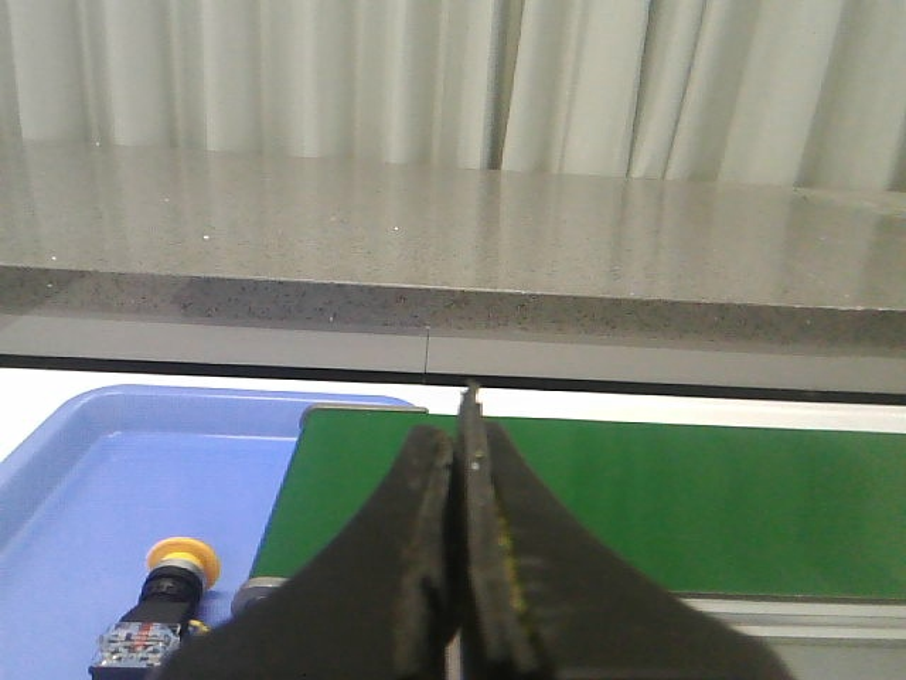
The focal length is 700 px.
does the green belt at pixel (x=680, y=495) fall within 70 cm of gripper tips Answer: yes
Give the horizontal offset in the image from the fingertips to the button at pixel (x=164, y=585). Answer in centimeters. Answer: 13.6 cm left
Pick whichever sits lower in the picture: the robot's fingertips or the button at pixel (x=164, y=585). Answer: the button at pixel (x=164, y=585)
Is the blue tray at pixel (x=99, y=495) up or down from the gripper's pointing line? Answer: down
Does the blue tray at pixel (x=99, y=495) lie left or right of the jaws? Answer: left
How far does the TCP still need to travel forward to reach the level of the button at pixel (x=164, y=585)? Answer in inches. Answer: 6.9 in
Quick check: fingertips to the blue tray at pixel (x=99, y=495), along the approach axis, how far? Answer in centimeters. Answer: 28.4 cm
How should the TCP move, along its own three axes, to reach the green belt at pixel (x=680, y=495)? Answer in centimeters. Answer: 12.5 cm right / 15.2 cm down / 22.0 cm forward
